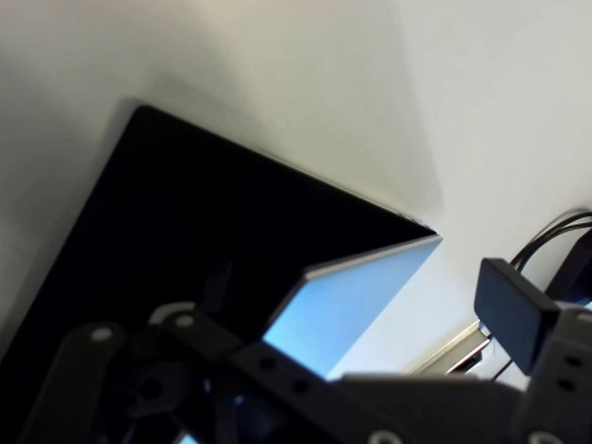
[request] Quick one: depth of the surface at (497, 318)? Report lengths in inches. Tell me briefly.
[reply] Roughly 5.9 inches.
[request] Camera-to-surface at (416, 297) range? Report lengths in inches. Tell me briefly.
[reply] 15.5 inches, roughly.
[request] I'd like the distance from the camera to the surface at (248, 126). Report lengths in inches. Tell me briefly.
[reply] The surface at (248, 126) sits about 7.6 inches away.
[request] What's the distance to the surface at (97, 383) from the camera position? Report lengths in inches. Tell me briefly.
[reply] That's 3.5 inches.
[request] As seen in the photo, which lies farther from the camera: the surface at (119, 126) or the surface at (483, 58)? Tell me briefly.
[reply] The surface at (483, 58) is further.
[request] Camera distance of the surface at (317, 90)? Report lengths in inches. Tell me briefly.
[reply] The surface at (317, 90) sits about 8.0 inches away.
